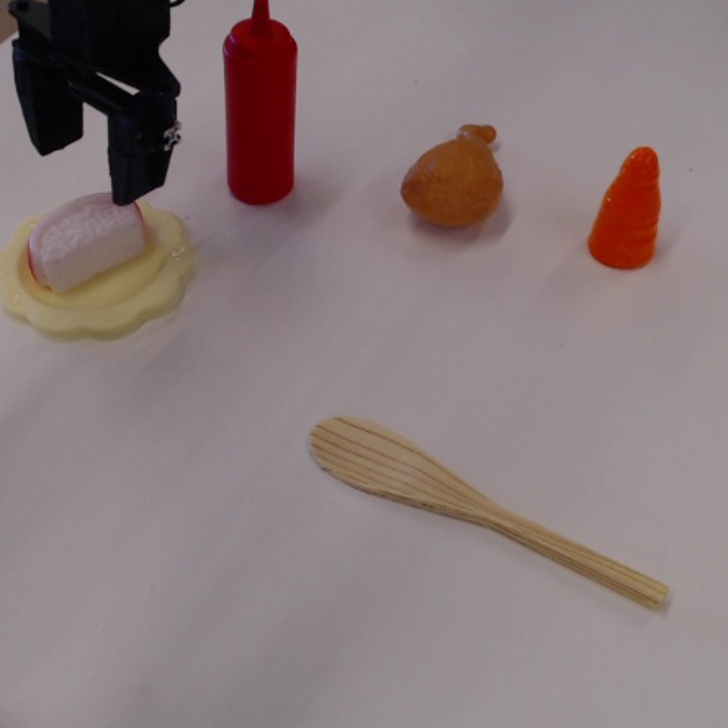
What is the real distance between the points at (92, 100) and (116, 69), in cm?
3.0
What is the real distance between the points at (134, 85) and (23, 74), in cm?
7.0
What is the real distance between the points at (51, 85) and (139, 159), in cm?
6.8
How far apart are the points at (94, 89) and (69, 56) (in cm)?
2.1
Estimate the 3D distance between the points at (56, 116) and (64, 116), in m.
0.005
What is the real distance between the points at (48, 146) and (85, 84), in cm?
5.3
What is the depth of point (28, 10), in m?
0.45
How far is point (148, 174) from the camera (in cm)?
45.7
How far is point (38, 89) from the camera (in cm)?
45.7
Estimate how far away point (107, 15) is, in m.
0.41
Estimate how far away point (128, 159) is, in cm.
43.0
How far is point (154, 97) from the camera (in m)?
0.41
